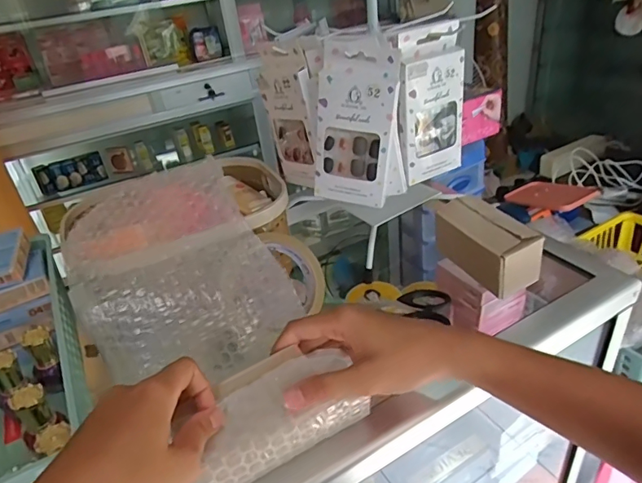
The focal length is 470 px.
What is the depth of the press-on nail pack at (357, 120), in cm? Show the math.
Endpoints: (362, 34), (355, 203)
Real size: about 15.3 cm
Apparent size = sqrt((362 - 355)^2 + (203 - 34)^2) = 169 px
Depth = focal length * real size / apparent size = 470 * 15.3 / 169 = 42.6 cm
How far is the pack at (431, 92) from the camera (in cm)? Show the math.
Endpoints: (431, 23), (433, 177)
Real size: about 14.9 cm
Apparent size = sqrt((433 - 431)^2 + (177 - 23)^2) = 154 px
Depth = focal length * real size / apparent size = 470 * 14.9 / 154 = 45.5 cm
